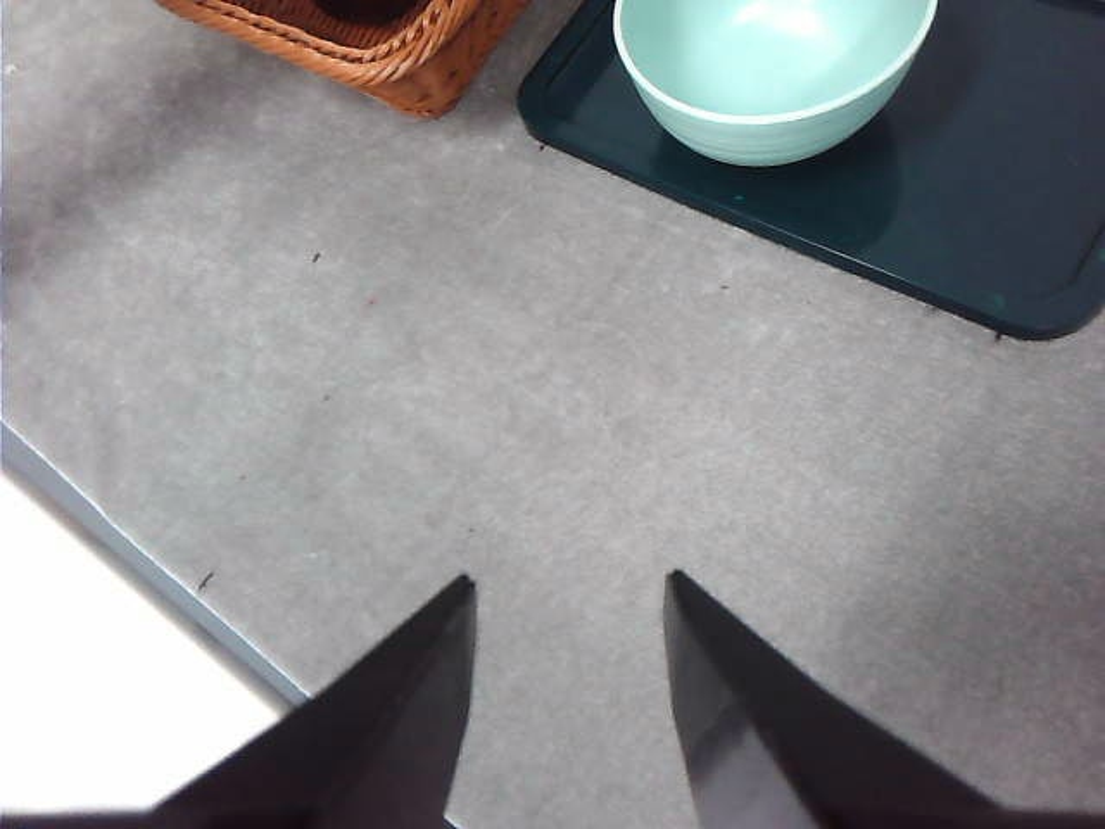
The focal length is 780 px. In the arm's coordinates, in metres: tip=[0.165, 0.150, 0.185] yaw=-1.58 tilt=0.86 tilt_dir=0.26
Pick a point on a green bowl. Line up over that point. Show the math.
Green bowl: at (774, 71)
Going straight down, the gripper lands at: (704, 701)
Error right in the picture: about 0.052 m
Error up in the picture: about 0.265 m
Picture right, in the arm's axes = (cos(yaw), sin(yaw)) = (cos(-1.58), sin(-1.58)) = (-0.009, -1.000)
Picture up, in the arm's axes = (-sin(yaw), cos(yaw)) = (1.000, -0.009)
Move = error right * picture right + error up * picture up = 0.052 * (-0.009, -1.000) + 0.265 * (1.000, -0.009) = (0.265, -0.054) m
Goal = tip + move = (0.165, 0.150) + (0.265, -0.054) = (0.430, 0.096) m
Distance to move = sqrt(0.265^2 + (-0.054)^2) = 0.270 m
Already lined up (within 0.02 m)? 0.270 >= 0.02, so no
